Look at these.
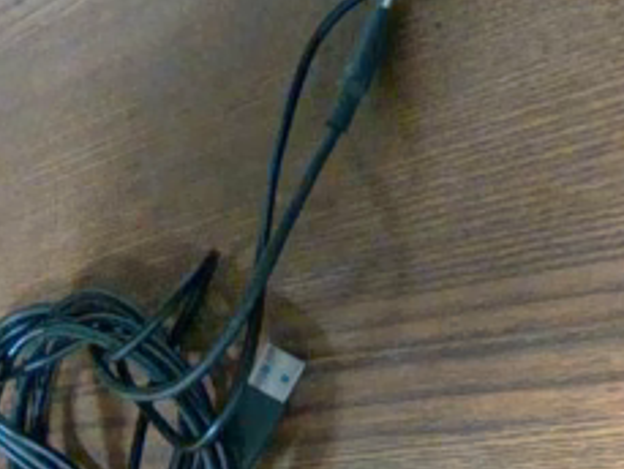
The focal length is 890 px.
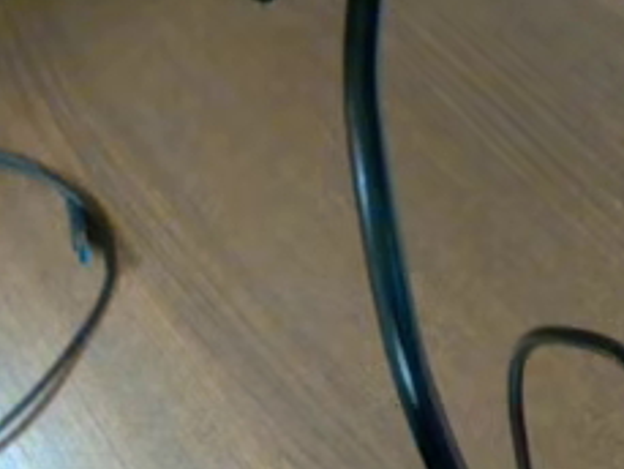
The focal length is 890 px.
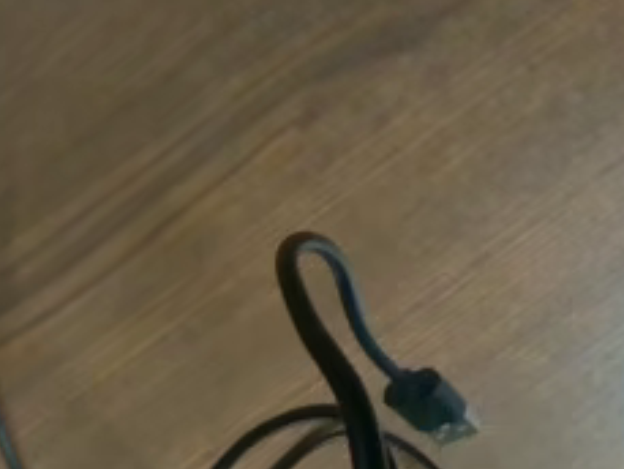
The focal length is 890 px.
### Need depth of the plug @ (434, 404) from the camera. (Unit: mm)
303 mm

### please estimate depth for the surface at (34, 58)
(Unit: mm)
314 mm

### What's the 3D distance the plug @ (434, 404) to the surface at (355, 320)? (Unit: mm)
40 mm

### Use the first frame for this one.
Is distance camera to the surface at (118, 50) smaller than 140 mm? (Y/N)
N

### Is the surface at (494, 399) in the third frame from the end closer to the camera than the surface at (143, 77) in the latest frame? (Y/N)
Y

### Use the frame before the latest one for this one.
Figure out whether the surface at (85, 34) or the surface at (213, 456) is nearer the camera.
The surface at (213, 456)

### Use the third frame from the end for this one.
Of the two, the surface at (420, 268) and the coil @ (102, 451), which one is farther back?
The coil @ (102, 451)

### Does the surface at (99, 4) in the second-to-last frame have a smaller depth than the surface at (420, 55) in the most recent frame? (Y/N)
N

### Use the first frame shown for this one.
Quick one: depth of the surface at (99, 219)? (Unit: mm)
314 mm

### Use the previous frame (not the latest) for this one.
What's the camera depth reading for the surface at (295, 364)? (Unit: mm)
409 mm

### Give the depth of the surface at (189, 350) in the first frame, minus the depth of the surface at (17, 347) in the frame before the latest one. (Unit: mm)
-180 mm

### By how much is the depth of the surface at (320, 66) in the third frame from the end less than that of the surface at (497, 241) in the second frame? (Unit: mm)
152 mm

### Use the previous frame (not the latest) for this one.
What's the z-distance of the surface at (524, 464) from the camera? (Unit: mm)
354 mm

